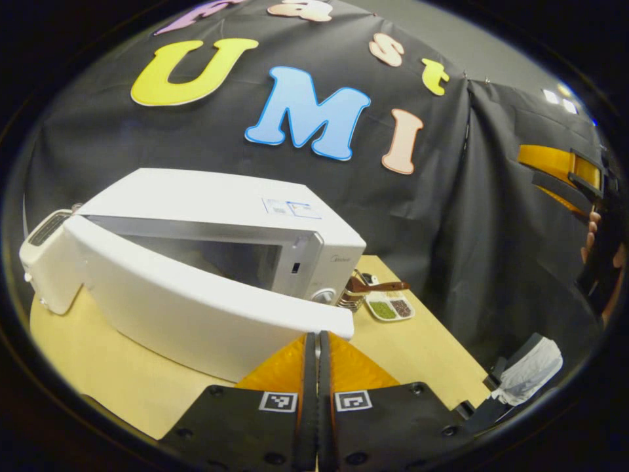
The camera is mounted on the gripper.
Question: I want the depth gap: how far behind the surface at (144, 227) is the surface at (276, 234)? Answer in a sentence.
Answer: How much farther the surface at (276, 234) is than the surface at (144, 227) from the camera: 3 in.

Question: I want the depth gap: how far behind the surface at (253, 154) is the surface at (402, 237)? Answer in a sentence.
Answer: How much farther the surface at (402, 237) is than the surface at (253, 154) from the camera: 14 in.

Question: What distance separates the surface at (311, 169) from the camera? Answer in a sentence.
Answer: The z-distance from the camera to the surface at (311, 169) is 25 in.

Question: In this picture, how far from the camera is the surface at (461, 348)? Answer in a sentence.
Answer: The estimated depth of the surface at (461, 348) from the camera is 18 in.

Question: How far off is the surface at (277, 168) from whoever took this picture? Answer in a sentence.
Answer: In camera coordinates, the surface at (277, 168) has a depth of 24 in.

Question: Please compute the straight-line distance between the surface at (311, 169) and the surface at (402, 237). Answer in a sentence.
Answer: The distance of the surface at (311, 169) from the surface at (402, 237) is about 22 in.

